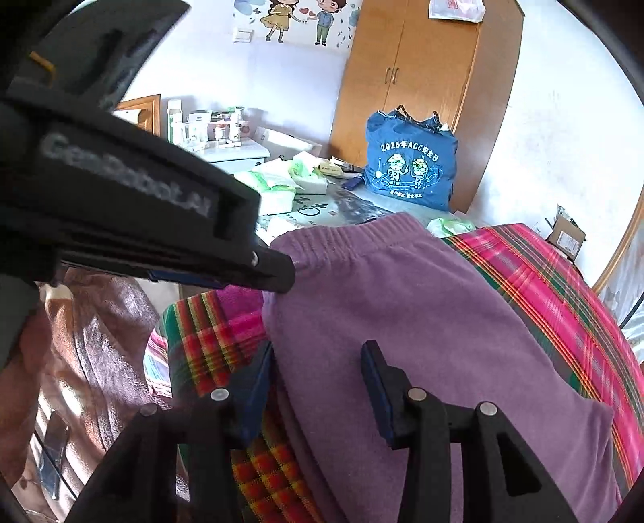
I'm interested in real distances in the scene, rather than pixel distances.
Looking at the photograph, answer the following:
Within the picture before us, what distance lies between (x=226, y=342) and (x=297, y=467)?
7.7 cm

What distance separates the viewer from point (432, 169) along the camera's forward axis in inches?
23.58

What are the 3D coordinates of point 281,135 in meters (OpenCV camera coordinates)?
(-0.189, -0.732, 1.066)

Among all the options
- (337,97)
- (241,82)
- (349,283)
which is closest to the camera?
(349,283)

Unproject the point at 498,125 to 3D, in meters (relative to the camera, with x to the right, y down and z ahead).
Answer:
(1.007, -0.888, 0.905)

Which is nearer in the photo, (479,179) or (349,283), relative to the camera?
(349,283)

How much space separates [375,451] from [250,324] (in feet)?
0.321

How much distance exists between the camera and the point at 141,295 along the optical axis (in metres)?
0.453

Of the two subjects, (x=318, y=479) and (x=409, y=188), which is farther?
(x=409, y=188)

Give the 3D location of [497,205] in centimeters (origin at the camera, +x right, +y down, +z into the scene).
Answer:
(105.4, -46.0, 114.4)

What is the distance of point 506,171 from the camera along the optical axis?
101.7 cm

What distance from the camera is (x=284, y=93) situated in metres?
1.080

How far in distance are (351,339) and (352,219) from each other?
1.428ft

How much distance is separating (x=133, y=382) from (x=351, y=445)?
39.0 cm

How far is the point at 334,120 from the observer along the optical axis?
1.327 metres

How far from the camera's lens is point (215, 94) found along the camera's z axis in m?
0.895

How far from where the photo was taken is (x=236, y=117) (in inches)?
35.80

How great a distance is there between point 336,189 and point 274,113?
2.993 ft

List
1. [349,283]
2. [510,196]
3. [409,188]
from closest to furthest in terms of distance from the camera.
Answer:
[349,283]
[409,188]
[510,196]

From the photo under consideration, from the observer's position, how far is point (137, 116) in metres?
0.646

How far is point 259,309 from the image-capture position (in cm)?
15.2

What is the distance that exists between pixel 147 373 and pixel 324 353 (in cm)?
23.6

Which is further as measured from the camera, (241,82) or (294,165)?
(241,82)
